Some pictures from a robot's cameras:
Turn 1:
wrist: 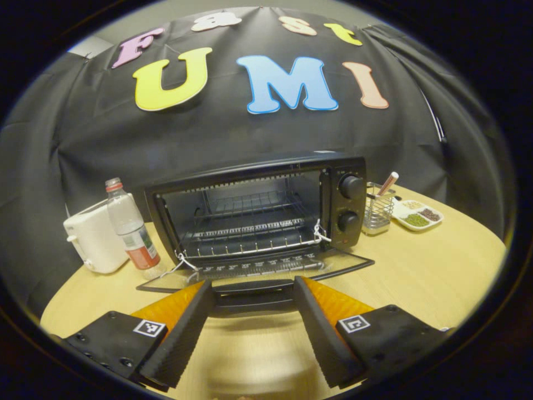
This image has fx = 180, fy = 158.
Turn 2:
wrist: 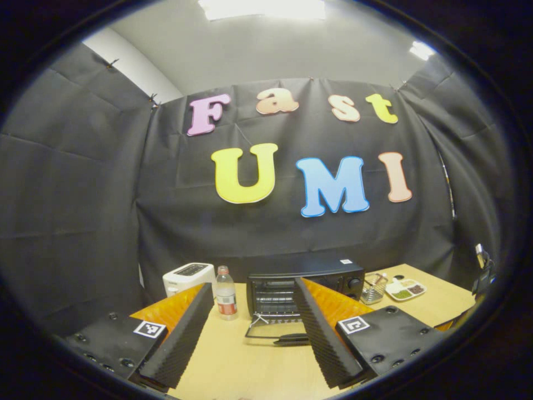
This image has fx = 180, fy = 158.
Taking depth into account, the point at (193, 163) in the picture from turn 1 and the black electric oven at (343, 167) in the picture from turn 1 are 48.8 centimeters apart.
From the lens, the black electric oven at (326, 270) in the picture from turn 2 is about 47.2 centimeters away.
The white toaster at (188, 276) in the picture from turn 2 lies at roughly 52.3 centimeters from the camera.
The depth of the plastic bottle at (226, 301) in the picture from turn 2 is 47.0 centimeters.
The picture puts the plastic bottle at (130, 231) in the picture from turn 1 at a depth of 24.8 centimeters.
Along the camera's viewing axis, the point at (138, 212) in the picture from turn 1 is 27.5 centimeters out.
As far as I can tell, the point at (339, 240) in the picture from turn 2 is 81.0 centimeters from the camera.
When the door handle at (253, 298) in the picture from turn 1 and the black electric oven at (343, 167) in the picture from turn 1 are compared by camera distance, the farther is the black electric oven.
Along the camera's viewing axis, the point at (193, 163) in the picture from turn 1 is 56.1 centimeters out.
